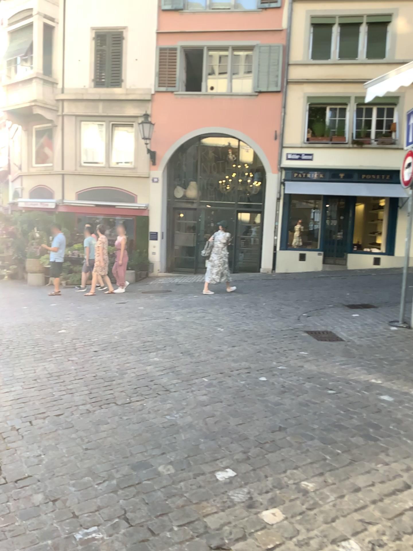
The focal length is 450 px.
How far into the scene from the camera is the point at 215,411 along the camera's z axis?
342cm

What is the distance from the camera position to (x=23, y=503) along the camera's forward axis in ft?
7.40

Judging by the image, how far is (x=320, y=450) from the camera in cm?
277

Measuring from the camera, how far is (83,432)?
3.08 m

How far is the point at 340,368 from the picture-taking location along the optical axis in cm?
453

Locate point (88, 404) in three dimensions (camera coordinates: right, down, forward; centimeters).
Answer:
(-93, 107, 360)

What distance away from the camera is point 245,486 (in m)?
2.35

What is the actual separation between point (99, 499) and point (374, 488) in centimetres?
139

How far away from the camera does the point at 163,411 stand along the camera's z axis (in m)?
3.44

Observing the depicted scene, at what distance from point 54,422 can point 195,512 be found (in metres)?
1.55

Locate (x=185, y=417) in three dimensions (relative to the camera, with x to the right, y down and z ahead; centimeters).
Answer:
(-15, 108, 330)

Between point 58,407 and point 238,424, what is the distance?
57.0 inches

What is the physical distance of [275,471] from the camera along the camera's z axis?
2504 mm

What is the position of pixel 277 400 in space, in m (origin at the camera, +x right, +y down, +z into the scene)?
(0.58, 1.05, 3.64)

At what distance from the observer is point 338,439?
292cm
